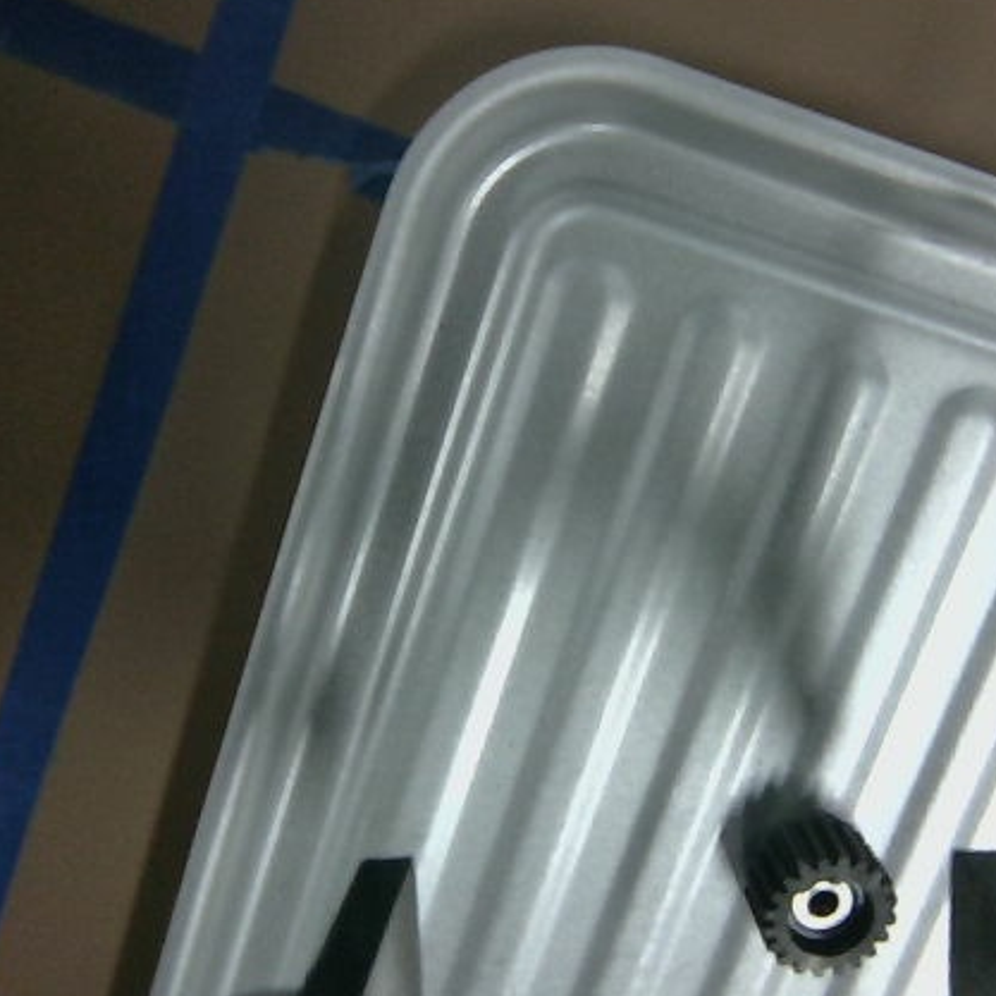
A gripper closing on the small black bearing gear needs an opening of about 0.020 metres.
